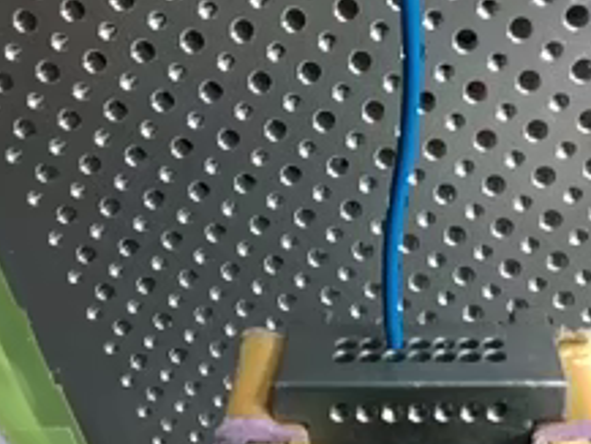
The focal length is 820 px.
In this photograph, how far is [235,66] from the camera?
0.319 meters

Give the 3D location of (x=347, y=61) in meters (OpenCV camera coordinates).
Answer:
(0.019, -0.060, 0.308)

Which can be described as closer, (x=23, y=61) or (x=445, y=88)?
(x=445, y=88)

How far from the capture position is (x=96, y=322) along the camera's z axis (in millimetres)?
394

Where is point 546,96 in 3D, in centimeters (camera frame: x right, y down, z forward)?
(9.4, -4.7, 30.0)

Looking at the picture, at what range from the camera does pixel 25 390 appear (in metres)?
0.424

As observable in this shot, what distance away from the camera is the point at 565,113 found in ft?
0.989

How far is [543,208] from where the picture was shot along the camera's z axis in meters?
0.322

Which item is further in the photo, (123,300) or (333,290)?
(123,300)

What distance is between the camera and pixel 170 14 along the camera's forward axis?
1.031 ft

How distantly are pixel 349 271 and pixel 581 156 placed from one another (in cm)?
11.1

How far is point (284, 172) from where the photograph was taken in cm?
34.0

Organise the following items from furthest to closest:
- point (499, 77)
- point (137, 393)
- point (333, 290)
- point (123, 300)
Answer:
point (137, 393) → point (123, 300) → point (333, 290) → point (499, 77)

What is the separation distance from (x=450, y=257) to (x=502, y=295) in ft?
0.097

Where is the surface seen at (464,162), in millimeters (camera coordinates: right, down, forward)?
(67, -24, 324)

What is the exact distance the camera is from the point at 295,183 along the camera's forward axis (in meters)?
0.339

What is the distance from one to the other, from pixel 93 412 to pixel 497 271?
214 millimetres

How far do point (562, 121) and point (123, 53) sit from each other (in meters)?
0.168

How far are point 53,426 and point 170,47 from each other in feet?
0.707

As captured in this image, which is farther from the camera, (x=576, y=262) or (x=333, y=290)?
(x=333, y=290)

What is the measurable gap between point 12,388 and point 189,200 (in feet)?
0.486

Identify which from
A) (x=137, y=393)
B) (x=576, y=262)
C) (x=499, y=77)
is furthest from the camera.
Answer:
(x=137, y=393)

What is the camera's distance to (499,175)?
0.319 m
